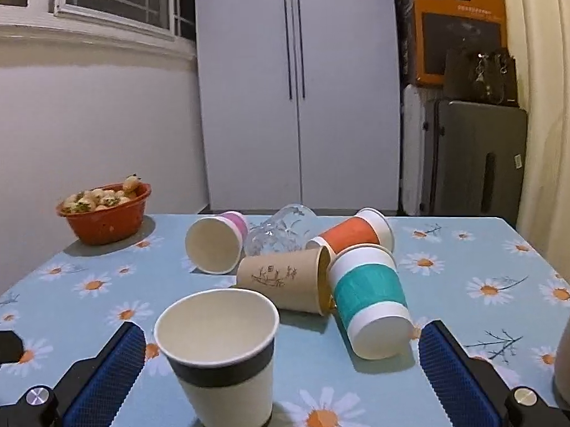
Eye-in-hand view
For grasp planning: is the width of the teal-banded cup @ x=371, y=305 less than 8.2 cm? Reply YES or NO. YES.
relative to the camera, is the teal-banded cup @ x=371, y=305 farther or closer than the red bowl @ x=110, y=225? Closer.
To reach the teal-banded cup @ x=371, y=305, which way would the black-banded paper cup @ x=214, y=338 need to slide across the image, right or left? Right.
